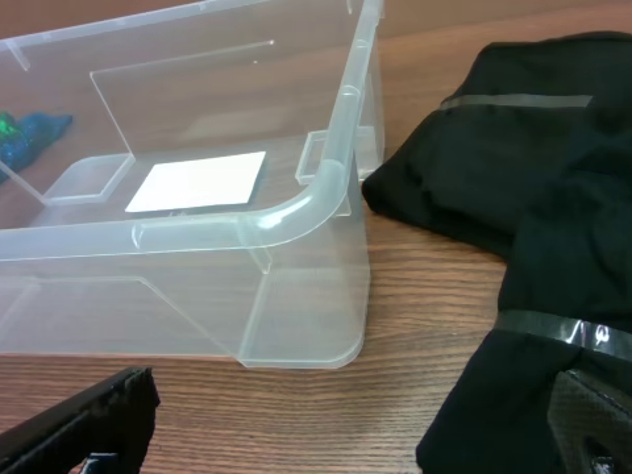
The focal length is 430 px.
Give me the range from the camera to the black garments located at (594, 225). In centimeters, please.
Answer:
21.1 cm
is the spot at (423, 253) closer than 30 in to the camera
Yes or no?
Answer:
yes
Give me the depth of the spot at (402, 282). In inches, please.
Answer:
11.0 in
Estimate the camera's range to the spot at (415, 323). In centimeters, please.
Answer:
25.5 cm
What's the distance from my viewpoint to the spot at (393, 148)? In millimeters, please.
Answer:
385 mm
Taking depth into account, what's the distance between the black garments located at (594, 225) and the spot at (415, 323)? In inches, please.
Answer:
4.4 in
